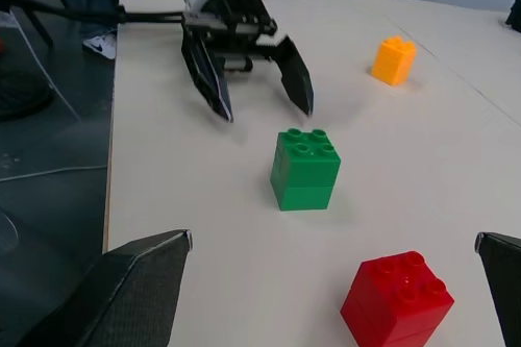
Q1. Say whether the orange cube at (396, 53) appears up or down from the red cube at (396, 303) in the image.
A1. up

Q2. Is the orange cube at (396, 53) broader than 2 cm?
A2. Yes

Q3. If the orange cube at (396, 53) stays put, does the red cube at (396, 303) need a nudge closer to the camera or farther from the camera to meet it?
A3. farther

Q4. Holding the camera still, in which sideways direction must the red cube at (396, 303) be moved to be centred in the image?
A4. left

